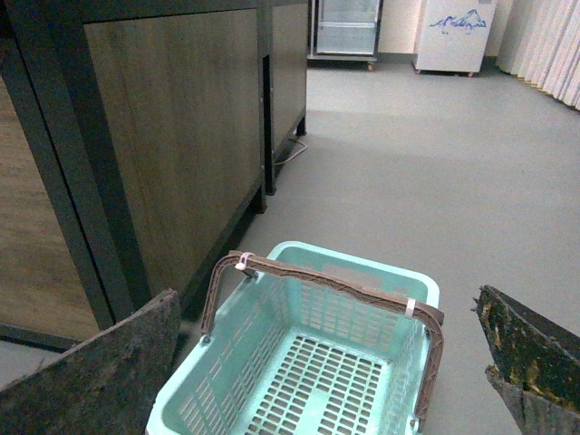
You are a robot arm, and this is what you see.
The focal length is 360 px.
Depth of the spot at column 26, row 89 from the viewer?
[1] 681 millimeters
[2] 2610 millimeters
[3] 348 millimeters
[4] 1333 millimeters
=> [3]
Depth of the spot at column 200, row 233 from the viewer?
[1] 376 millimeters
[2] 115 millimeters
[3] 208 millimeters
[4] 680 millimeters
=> [4]
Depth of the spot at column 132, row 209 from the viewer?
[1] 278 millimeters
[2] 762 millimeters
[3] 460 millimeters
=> [3]
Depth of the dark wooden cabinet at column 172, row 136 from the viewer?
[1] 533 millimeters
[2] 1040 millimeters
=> [1]
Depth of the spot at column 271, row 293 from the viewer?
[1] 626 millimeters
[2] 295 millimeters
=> [1]
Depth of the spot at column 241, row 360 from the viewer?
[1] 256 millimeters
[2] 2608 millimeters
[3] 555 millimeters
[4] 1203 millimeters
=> [3]
